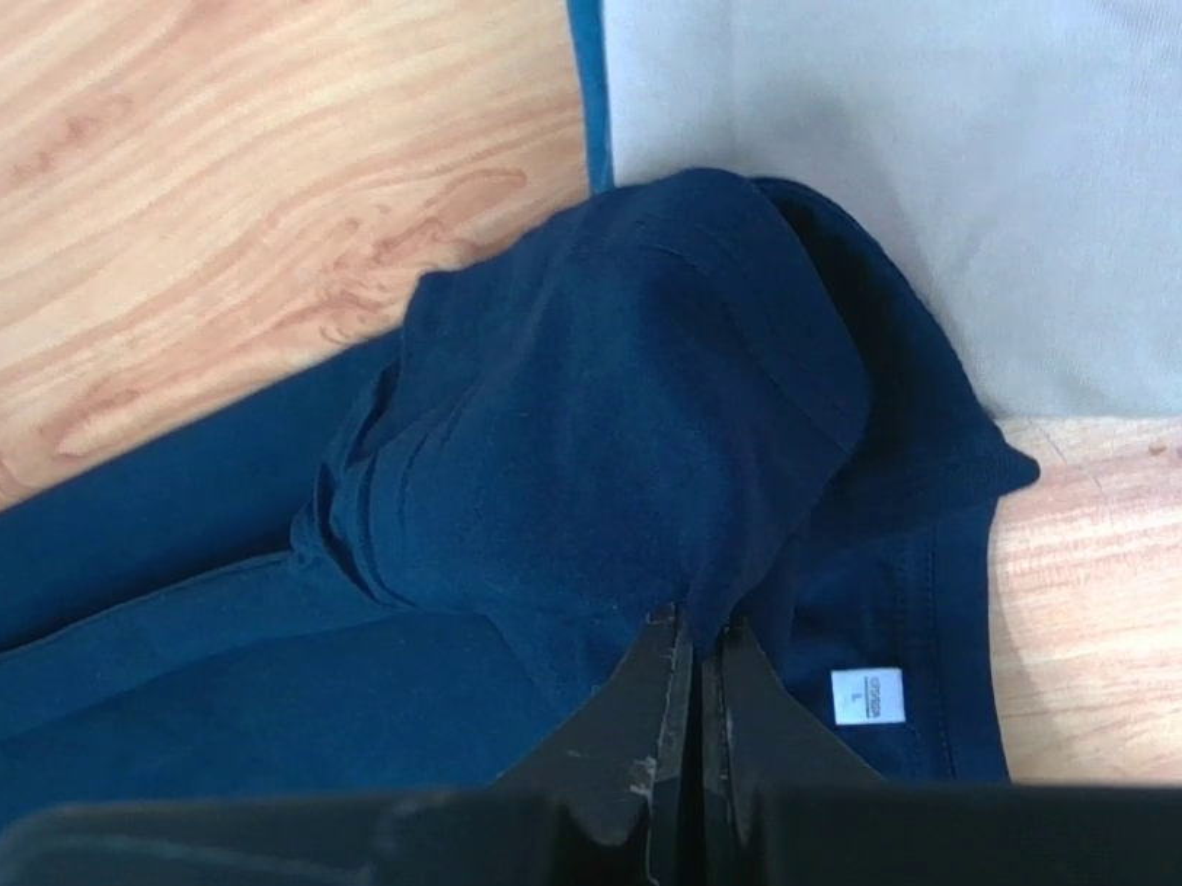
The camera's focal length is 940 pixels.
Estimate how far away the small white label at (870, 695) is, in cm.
26.9
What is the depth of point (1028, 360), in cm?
17.7
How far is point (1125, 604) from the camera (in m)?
0.248
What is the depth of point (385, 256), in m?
0.273
